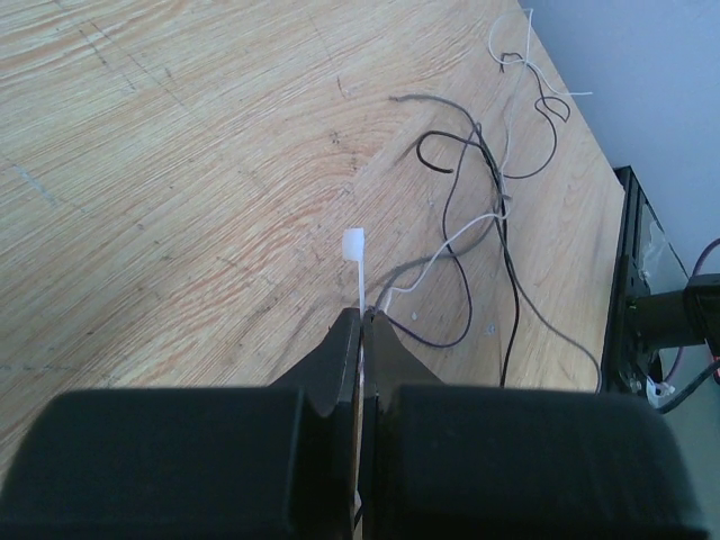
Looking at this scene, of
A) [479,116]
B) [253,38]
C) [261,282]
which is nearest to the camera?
[261,282]

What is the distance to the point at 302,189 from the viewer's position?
0.826 feet

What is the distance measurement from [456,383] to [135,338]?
20.4 centimetres

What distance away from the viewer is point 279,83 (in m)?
0.261

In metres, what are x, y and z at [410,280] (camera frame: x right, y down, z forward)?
(0.033, 0.006, 0.293)

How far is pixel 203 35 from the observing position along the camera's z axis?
0.764ft

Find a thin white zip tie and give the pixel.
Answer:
(356, 253)

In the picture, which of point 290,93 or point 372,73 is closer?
point 290,93

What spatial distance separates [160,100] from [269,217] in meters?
0.075

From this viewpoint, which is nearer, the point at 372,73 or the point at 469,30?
the point at 372,73

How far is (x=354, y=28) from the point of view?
12.70 inches

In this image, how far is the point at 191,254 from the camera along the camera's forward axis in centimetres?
20.0

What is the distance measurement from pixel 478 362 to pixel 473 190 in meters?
0.146

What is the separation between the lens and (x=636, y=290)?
552 mm

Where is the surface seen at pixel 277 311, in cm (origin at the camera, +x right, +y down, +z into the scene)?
(-4.2, 2.0, 22.2)

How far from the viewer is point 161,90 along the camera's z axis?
0.687 ft

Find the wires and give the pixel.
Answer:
(471, 222)

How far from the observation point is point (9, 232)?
157mm

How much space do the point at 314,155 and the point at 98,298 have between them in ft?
0.475
